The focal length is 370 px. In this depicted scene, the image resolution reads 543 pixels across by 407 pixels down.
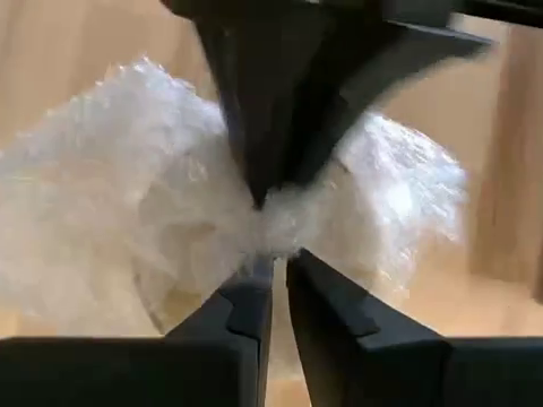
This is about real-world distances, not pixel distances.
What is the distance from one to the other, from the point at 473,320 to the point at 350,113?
0.730ft

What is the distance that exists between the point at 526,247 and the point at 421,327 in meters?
0.237

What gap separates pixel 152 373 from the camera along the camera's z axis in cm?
3.5

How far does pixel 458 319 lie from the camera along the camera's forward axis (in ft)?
0.801

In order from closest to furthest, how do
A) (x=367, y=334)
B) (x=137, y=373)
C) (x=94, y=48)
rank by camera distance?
(x=137, y=373)
(x=367, y=334)
(x=94, y=48)

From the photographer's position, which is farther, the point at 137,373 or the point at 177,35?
the point at 177,35

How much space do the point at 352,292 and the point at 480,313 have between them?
21.8 centimetres

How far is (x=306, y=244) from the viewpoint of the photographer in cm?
10.2

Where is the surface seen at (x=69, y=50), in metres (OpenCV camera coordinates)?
(-0.105, -0.080, 0.185)

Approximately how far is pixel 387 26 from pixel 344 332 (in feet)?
0.184

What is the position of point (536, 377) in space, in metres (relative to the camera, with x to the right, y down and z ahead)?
(0.027, 0.018, 0.038)

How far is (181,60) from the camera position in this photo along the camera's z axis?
0.197 meters

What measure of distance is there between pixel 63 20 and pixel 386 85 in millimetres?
182

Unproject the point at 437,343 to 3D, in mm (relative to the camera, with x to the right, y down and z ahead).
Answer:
(17, 14, 37)

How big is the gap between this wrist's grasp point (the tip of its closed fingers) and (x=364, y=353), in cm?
5.6

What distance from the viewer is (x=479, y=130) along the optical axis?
236 millimetres

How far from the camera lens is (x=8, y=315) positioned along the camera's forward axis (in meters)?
0.187

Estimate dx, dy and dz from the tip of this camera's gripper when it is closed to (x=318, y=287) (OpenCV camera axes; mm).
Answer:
(4, -1, -32)

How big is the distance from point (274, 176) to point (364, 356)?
0.051 metres

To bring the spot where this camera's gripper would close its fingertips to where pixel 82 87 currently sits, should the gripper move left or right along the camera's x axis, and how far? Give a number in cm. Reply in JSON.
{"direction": "left", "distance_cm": 10.6}

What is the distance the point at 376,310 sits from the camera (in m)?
0.068

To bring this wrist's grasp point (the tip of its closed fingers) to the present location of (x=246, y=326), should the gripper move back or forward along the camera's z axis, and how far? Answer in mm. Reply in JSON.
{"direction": "back", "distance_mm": 49}

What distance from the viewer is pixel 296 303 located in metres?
0.091

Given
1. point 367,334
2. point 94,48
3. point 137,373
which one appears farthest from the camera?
point 94,48

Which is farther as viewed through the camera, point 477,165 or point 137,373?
point 477,165

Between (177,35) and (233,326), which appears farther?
(177,35)

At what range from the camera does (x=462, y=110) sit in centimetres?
23.3
